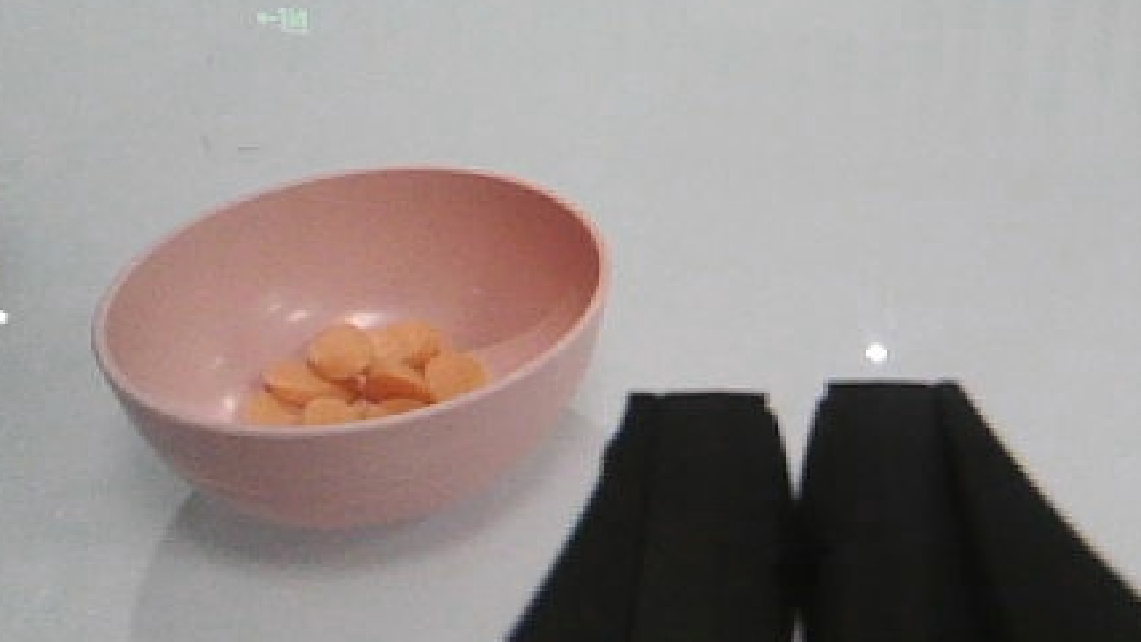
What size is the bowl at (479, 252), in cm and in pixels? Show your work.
True span ≈ 12.2 cm
Opposite edges: (94, 347), (591, 347)
Span in pixels = 591 − 94 = 497 px
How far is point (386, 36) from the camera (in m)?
0.679
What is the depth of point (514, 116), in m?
0.596
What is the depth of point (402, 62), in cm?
65.1
